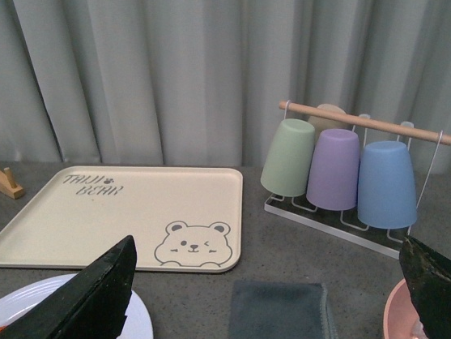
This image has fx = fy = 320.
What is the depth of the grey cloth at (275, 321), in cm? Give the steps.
Actual size: about 12.1 cm
Opposite edges: (230, 321), (333, 321)
Apparent size = 333 - 230 = 103 px
Depth = focal length * actual size / apparent size = 320 * 12.1 / 103 = 37.6 cm
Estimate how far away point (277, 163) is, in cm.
50.7
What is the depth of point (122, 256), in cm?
8.9
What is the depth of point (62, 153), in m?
0.721
